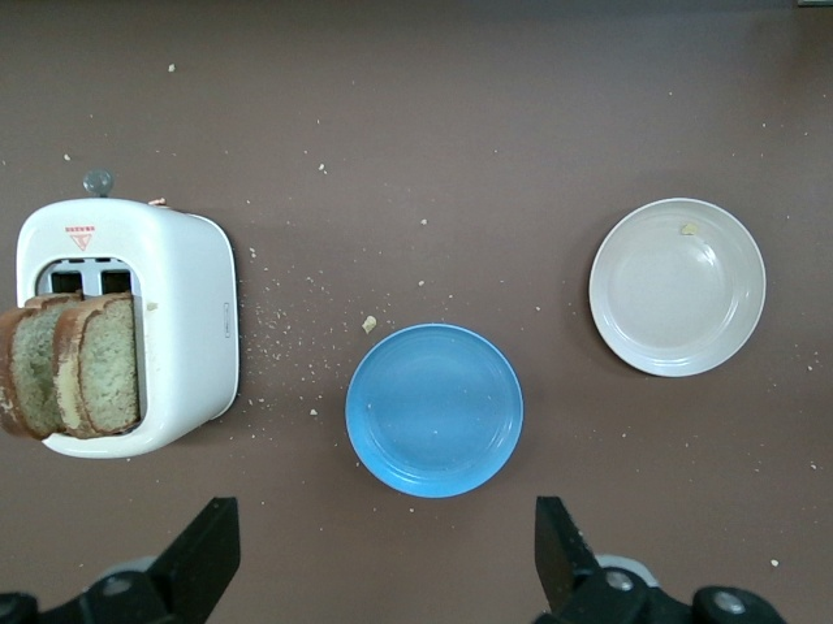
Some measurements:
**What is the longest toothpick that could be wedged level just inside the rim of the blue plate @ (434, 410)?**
0.185 m

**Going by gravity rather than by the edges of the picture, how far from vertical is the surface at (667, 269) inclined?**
88 deg

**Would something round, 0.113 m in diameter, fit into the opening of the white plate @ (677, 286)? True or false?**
true

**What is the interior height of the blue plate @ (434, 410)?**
0.017 m

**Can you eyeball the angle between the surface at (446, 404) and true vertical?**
87 deg

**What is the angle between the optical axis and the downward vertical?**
3 deg

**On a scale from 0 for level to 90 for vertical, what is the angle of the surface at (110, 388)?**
86 deg

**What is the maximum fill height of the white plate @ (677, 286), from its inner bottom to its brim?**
0.014 m

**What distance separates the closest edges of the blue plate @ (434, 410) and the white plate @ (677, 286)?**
0.109 m

